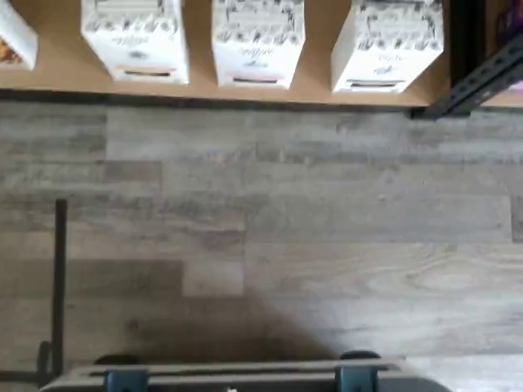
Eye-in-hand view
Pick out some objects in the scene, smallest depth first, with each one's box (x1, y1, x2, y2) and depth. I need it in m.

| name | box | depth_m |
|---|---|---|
| white cardboard box | [212, 0, 306, 89] | 0.650 |
| white cardboard box | [331, 1, 444, 92] | 0.655 |
| white cardboard box | [82, 0, 189, 84] | 0.665 |
| white cardboard box | [0, 0, 38, 69] | 0.748 |

